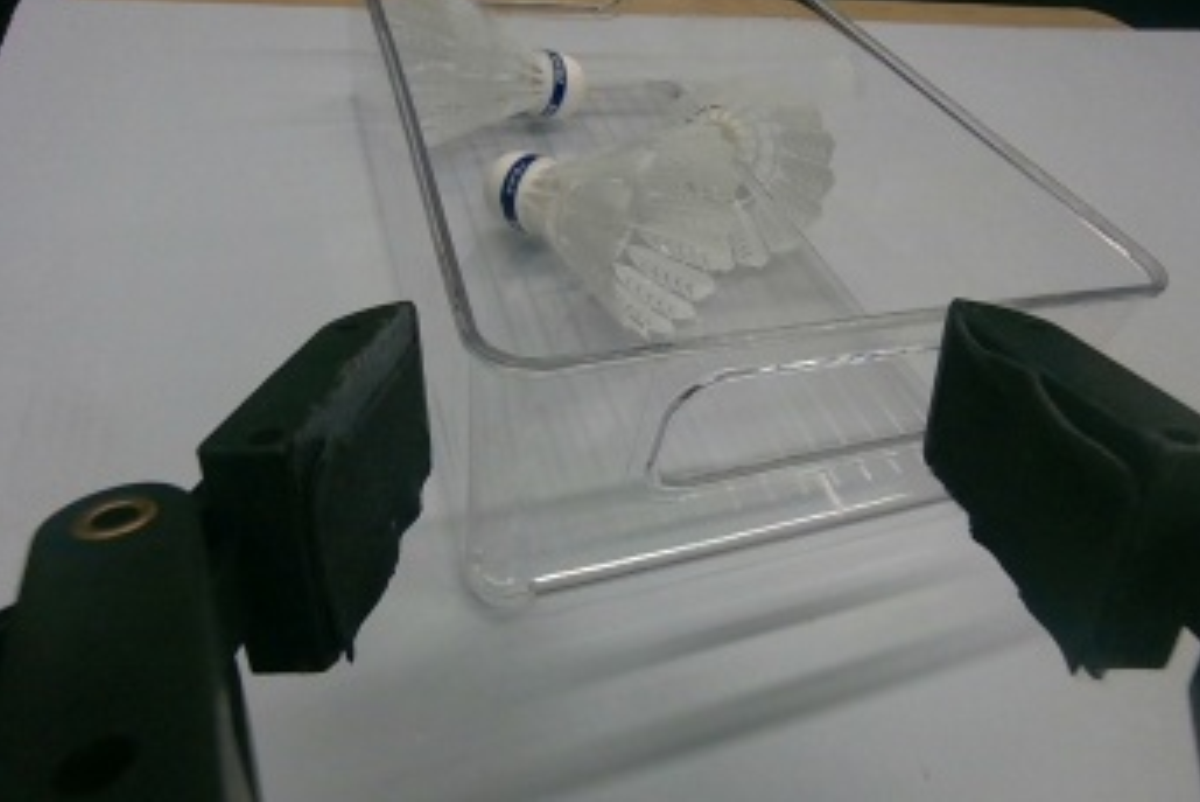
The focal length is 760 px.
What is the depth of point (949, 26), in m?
0.539
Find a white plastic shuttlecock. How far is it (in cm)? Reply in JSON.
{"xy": [655, 215], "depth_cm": 25.5}
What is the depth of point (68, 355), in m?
0.201
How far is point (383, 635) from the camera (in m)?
0.163
